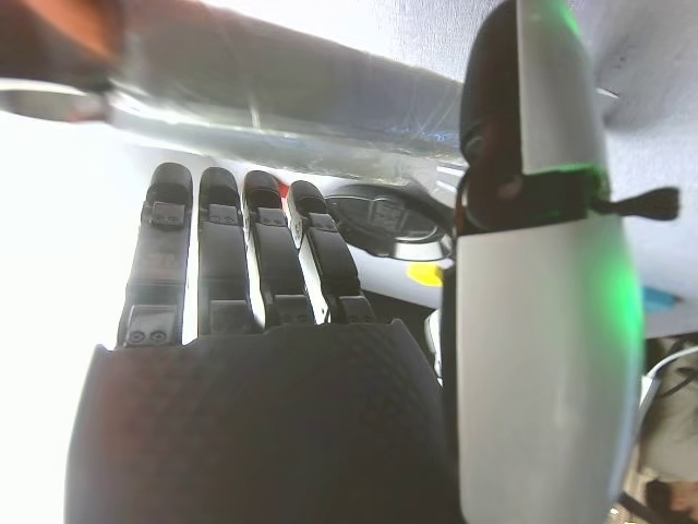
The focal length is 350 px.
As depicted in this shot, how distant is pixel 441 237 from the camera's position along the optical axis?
1.182ft

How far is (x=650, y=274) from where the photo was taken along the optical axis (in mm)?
313

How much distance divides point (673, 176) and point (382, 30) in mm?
188

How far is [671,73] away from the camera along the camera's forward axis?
141 mm

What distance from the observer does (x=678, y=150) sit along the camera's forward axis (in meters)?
0.18

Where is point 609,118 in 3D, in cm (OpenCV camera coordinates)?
(13.4, -8.5, 17.3)

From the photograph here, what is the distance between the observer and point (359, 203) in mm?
357

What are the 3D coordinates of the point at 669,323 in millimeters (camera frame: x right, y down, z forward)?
(398, 53, 414)

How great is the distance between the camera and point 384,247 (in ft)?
1.34

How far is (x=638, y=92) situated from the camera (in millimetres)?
154

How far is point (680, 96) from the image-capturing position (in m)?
0.15

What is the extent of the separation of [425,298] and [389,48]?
522 millimetres

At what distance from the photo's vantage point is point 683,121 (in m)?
0.16

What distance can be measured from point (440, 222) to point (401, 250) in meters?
0.08

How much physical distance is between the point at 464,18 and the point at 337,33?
0.07m

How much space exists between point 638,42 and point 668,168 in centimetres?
9.2

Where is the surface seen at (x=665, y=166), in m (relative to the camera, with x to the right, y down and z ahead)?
(0.181, -0.066, 0.189)
